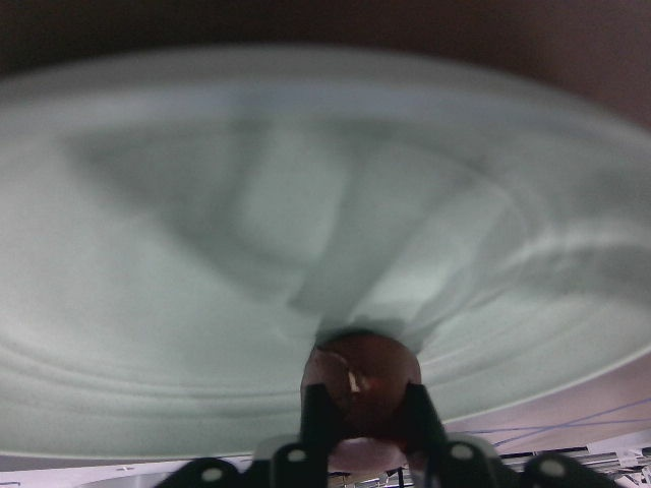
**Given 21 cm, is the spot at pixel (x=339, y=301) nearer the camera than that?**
Yes.

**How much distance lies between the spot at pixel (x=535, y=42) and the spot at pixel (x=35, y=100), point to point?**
Approx. 7.0 cm.

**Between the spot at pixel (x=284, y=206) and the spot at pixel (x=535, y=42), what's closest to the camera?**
The spot at pixel (x=535, y=42).

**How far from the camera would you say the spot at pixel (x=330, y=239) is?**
Approx. 10.5 cm.

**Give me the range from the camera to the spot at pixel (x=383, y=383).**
Approx. 14.0 cm.

